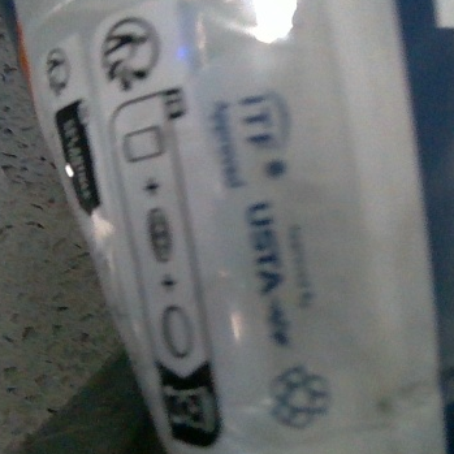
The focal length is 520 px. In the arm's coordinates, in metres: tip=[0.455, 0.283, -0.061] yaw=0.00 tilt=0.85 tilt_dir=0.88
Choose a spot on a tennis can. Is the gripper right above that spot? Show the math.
Tennis can: pixel (269, 145)
Where the gripper would land: (208, 264)
Error right in the image ≈ -0.034 m (measured in the arm's xy plane; from this camera angle, the point appears right of the landing spot)
Error up in the image ≈ 0.019 m
Image right, in the arm's axes = (cos(yaw), sin(yaw)) = (cos(0.00), sin(0.00)) = (1.000, 0.000)
Image up, in the arm's axes = (-sin(yaw), cos(yaw)) = (0.000, 1.000)
Move = error right * image right + error up * image up = -0.034 * (1.000, 0.000) + 0.019 * (0.000, 1.000) = (-0.034, 0.019) m
Target = tip + move = (0.455, 0.283) + (-0.034, 0.019) = (0.421, 0.302) m
Length of the move = sqrt((-0.034)^2 + 0.019^2) = 0.039 m
Lined up (within 0.02 m)? 0.039 >= 0.02, so no
